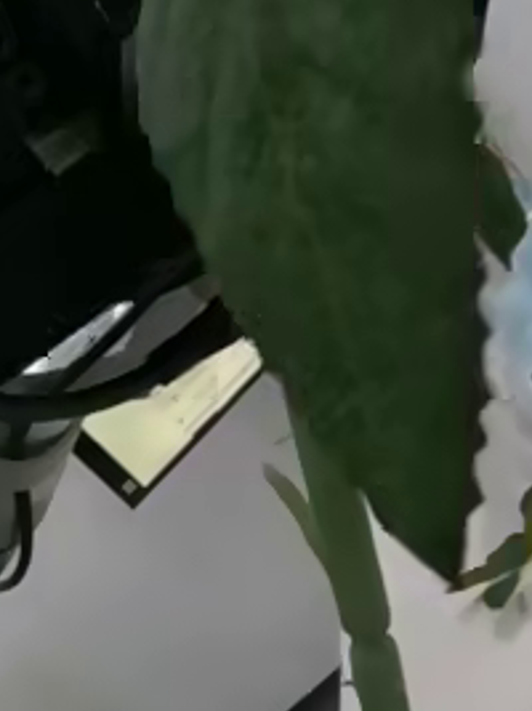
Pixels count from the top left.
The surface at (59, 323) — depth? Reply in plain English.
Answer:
The z-distance from the camera to the surface at (59, 323) is 16.0 cm.
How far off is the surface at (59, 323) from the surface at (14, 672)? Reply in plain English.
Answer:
The Euclidean distance from the surface at (14, 672) to the surface at (59, 323) measures 291.1 cm.
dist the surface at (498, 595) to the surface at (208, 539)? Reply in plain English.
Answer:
The estimated distance from the surface at (208, 539) to the surface at (498, 595) is 212.9 cm.
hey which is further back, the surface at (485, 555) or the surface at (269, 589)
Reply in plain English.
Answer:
When the surface at (485, 555) and the surface at (269, 589) are compared by camera distance, the farther is the surface at (269, 589).
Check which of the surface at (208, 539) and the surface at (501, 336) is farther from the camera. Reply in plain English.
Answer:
Of the surface at (208, 539) and the surface at (501, 336), the camera is farther from the surface at (208, 539).
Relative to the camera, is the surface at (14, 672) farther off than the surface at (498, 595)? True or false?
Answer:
true
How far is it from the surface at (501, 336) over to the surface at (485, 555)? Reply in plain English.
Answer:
The Euclidean distance from the surface at (501, 336) to the surface at (485, 555) measures 17.3 cm.
